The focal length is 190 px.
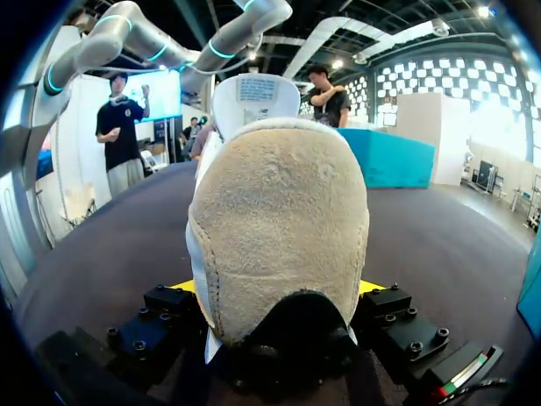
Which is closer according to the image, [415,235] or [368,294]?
[368,294]

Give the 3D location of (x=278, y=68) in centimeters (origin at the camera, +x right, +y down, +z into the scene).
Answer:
(21.8, -473.7, 525.5)

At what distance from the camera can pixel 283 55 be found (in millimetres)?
4454

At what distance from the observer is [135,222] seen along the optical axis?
0.805 feet

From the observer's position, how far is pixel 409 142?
0.362 meters

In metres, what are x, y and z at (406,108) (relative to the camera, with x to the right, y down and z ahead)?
(3.725, -2.706, 3.597)

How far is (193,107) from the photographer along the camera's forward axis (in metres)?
4.578

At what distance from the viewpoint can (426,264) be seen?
0.141m

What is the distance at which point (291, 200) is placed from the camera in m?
0.054

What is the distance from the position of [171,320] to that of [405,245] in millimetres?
243

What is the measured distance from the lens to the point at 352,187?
57 mm

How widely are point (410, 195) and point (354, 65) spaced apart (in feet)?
21.136

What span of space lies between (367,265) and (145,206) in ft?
1.262

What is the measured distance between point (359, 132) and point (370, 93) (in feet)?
20.537

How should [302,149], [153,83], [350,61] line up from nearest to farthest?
[302,149]
[153,83]
[350,61]

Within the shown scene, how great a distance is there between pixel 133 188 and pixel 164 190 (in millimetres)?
158

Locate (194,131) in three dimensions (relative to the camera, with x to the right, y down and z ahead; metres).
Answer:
(-1.779, -1.677, 3.809)

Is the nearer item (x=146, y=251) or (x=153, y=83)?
(x=146, y=251)

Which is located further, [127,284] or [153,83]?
[153,83]

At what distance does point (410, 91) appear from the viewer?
3.312 metres

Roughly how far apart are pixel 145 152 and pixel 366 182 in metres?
3.822

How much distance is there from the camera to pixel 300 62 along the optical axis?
4531mm

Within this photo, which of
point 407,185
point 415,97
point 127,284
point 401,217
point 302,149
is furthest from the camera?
point 415,97
